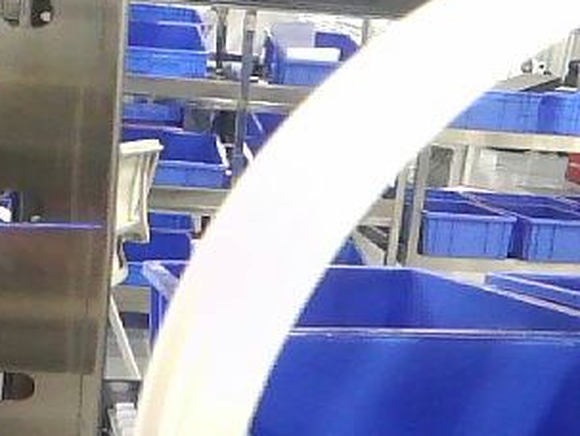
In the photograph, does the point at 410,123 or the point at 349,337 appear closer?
the point at 410,123

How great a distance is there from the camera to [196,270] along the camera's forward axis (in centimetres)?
10.8

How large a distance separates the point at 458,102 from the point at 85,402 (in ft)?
0.640

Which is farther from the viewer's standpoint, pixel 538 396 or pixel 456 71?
pixel 538 396

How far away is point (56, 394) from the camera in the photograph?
25.8cm

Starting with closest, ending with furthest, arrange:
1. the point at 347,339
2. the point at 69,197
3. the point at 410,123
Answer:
the point at 410,123 < the point at 69,197 < the point at 347,339

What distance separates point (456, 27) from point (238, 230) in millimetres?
32

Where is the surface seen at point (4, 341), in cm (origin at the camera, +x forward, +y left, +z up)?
(24.5, 7.6, -3.3)

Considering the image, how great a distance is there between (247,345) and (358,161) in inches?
0.90

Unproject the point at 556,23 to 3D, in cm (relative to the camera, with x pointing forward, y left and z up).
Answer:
(10.8, -2.8, 2.1)

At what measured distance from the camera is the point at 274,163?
10.5cm

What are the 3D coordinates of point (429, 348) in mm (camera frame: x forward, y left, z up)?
(678, -96, -92)

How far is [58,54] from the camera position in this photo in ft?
0.706

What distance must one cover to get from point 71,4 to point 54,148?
34 millimetres

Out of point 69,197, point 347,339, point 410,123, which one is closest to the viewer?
point 410,123

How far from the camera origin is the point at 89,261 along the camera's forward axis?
24.8 centimetres

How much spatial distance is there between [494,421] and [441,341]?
0.072 metres

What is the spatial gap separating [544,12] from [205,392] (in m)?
0.055

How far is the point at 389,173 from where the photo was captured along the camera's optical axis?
0.101 metres

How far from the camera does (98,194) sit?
23.1 centimetres

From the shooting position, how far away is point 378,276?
1.084 m

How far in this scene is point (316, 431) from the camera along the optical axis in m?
0.661
